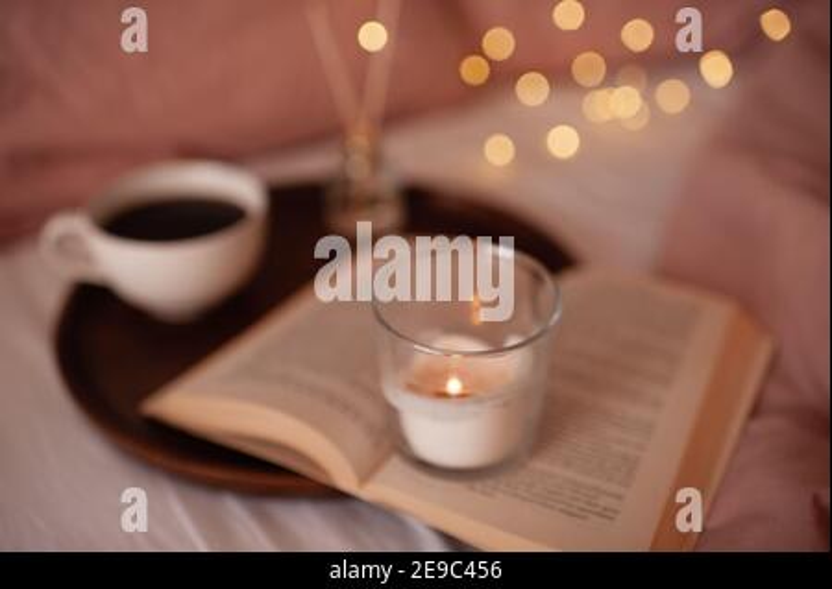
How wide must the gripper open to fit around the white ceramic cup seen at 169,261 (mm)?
104
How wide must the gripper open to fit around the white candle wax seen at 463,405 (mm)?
53
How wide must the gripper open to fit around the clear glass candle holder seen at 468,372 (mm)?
78
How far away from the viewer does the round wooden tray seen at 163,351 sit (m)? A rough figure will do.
0.61
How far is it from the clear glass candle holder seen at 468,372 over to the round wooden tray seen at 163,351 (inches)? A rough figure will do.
7
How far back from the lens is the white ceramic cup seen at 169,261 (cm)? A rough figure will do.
58
